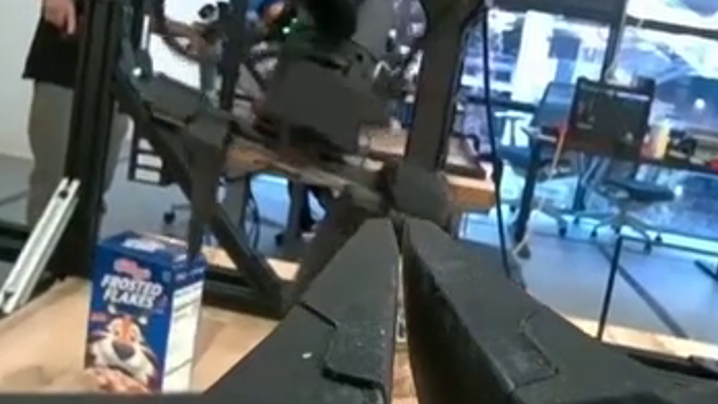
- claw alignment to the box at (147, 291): left by 16cm and down by 22cm
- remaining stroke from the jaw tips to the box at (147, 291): 33cm
